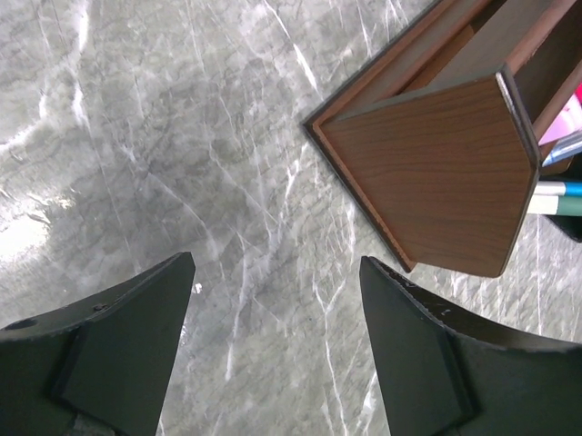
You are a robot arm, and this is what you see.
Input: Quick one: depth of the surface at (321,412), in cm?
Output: 27.2 cm.
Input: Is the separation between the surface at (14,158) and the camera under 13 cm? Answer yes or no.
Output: No.
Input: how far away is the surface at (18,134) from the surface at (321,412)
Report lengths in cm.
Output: 26.6 cm.
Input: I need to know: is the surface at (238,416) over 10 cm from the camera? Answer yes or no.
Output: Yes.
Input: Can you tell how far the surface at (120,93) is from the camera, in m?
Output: 0.193 m.
